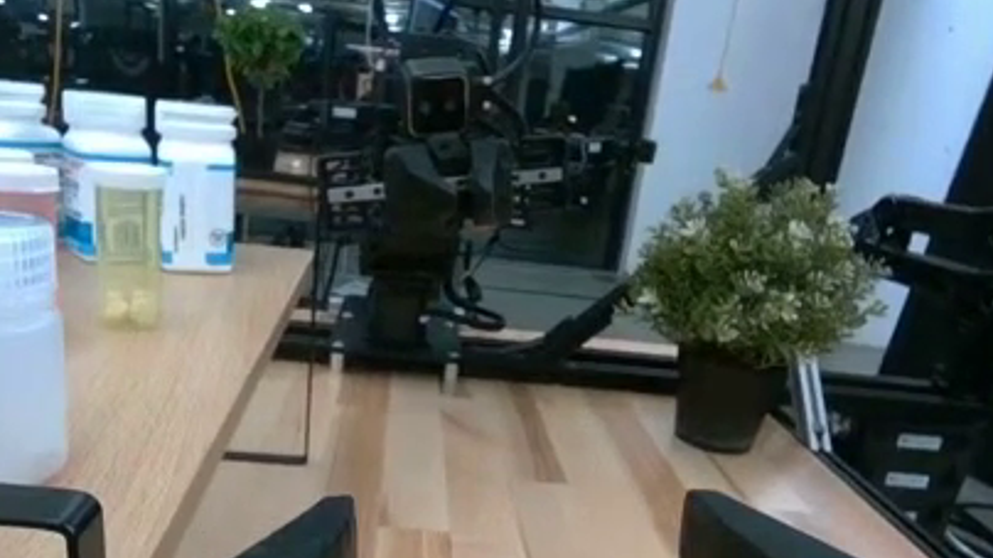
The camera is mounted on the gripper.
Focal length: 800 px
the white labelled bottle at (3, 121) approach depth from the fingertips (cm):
34
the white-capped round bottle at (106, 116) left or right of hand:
left
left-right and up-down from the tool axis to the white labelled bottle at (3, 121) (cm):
24 left / 5 up
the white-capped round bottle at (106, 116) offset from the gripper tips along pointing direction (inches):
13
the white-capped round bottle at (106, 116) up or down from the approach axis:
up
